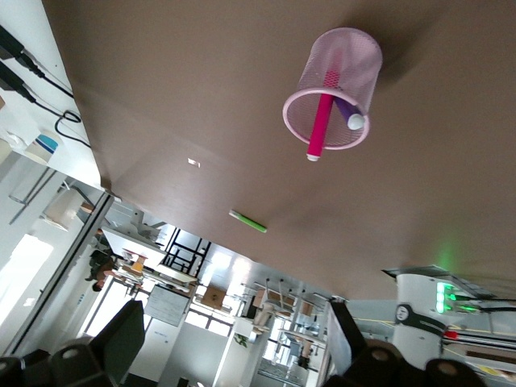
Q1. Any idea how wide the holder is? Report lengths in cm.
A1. The holder: about 7.4 cm.

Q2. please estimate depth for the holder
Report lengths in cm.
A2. The holder sits about 31.9 cm away.

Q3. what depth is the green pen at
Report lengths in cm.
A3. Estimated at 96.9 cm.

